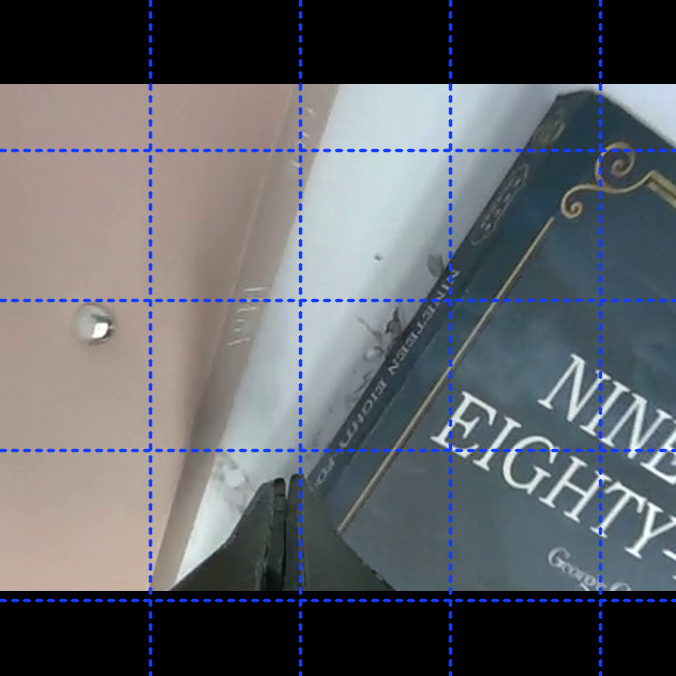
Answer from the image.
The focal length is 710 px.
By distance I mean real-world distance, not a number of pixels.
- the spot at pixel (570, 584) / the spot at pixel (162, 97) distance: 14.3 cm
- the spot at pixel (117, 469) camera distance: 14.9 cm
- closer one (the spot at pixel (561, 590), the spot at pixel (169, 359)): the spot at pixel (169, 359)
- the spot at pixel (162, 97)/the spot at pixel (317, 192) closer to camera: the spot at pixel (162, 97)
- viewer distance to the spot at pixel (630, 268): 15.6 cm
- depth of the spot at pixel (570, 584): 17.0 cm
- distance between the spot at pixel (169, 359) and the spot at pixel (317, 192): 4.9 cm
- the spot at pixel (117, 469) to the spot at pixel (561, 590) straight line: 11.0 cm
